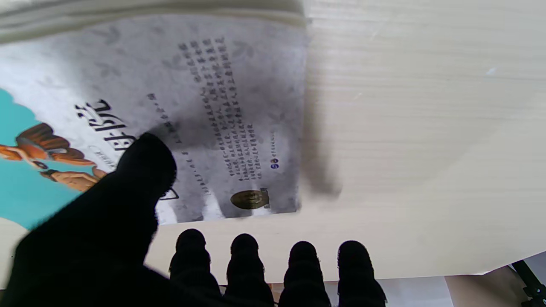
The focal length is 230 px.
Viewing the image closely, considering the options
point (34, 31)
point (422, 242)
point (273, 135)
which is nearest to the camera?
point (34, 31)

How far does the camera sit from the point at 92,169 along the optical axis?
12.6cm

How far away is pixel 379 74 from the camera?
0.095 meters

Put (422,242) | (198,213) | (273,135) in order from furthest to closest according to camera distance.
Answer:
(422,242) → (198,213) → (273,135)

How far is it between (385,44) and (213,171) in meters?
0.100

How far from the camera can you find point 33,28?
0.247 ft

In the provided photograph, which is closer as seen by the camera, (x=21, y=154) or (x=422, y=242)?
(x=21, y=154)

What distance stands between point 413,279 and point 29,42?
1.972 feet

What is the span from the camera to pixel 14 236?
206 mm

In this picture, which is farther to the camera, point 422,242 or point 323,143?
point 422,242

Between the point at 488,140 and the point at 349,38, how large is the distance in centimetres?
11.0

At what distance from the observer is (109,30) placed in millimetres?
75

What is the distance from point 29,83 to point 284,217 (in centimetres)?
17.4

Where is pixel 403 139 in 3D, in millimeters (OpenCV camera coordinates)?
(77, -10, 126)

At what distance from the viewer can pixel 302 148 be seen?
0.129 meters

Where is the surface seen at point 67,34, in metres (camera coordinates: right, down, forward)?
(-0.063, -0.040, 0.075)

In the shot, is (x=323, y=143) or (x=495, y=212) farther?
(x=495, y=212)

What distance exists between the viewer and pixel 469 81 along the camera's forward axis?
0.323 feet

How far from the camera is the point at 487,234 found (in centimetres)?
25.0

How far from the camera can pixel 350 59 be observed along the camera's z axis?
90 mm

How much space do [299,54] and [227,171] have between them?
7.4 cm

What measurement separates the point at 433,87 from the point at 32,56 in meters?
0.156

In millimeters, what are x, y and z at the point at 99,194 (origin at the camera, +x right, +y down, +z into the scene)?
(-45, 10, 64)
